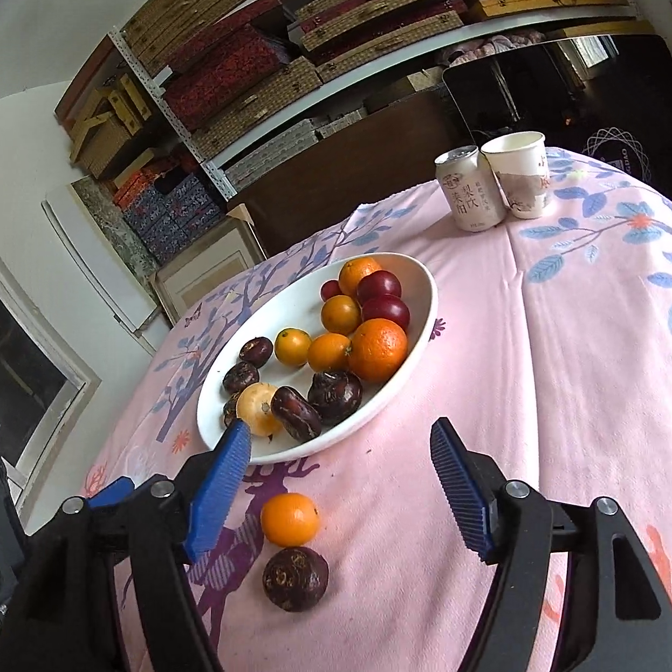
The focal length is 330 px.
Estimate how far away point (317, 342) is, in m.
0.27
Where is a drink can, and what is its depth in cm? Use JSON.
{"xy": [464, 173], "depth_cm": 29.8}
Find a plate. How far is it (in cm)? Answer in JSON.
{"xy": [296, 308], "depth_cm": 39.7}
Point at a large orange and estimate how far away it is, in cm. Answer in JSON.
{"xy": [356, 268], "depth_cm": 32.3}
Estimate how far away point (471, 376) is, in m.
0.21
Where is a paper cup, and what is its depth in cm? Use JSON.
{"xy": [518, 157], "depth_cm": 25.3}
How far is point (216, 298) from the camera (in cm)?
65.8
